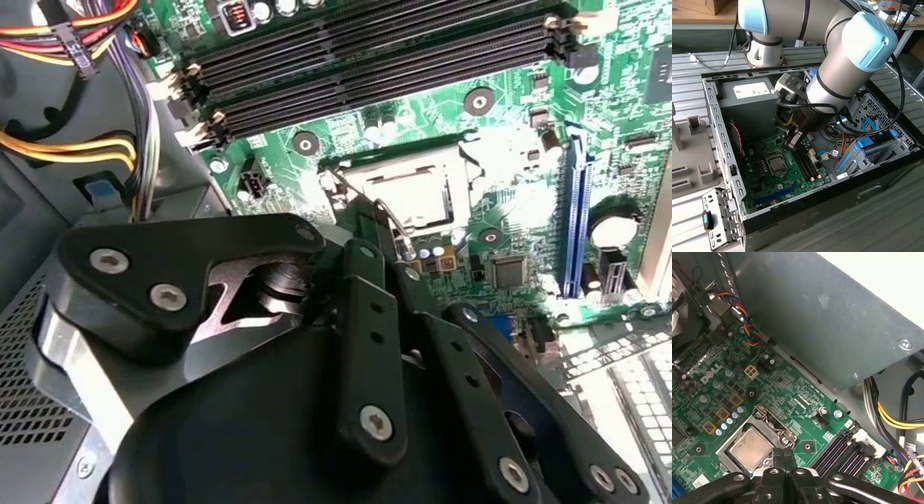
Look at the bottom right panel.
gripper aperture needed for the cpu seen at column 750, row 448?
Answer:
3.2 centimetres
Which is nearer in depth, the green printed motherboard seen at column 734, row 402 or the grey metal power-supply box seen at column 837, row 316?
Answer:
The grey metal power-supply box
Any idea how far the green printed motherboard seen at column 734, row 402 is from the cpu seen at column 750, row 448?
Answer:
4.6 centimetres
